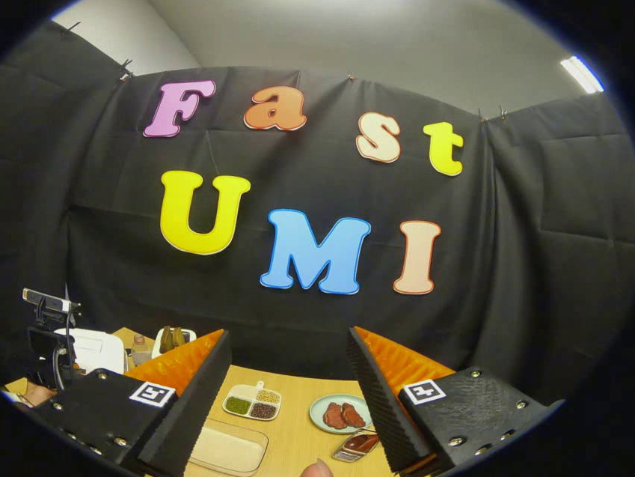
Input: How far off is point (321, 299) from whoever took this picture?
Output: 33 inches.
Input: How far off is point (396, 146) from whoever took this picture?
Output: 34 inches.
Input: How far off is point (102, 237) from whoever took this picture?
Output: 27 inches.
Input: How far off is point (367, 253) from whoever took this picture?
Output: 33 inches.
